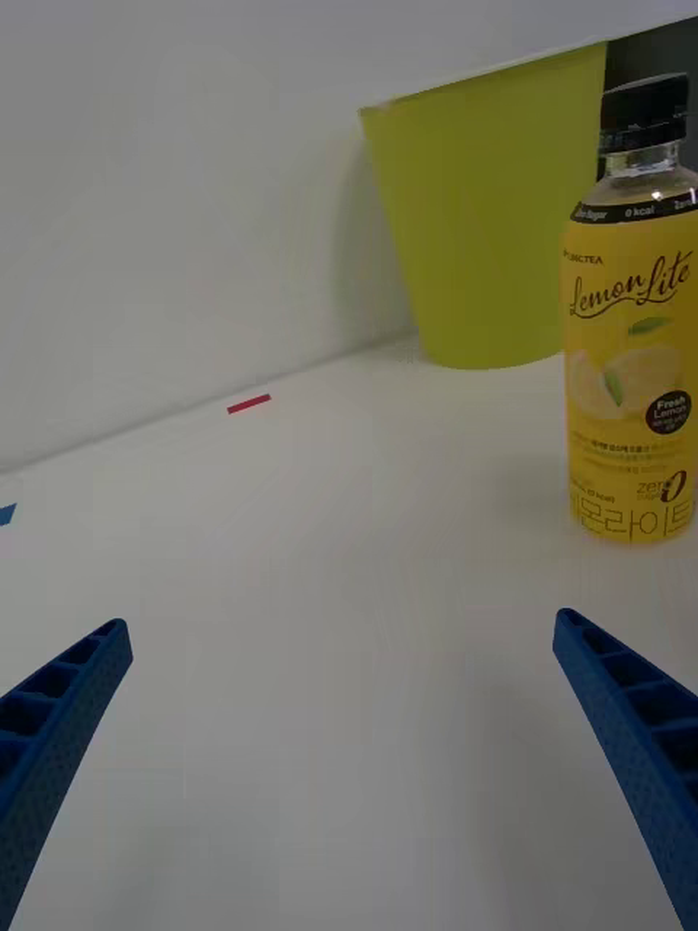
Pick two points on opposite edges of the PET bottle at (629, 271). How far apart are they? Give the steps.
Real size ≈ 20.3 cm
Endpoints: (629, 85), (629, 541)
Size in the image = 541 - 85 = 456 px
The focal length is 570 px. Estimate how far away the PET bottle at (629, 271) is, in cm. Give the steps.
Depth = focal length * real size / size in the image = 570 * 20.3 / 456 = 25.4 cm
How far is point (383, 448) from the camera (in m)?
0.445
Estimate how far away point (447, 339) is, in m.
0.530
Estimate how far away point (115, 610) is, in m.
0.355
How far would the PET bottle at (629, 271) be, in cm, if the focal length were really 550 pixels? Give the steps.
Depth = focal length * real size / size in the image = 550 * 20.3 / 456 = 24.5 cm
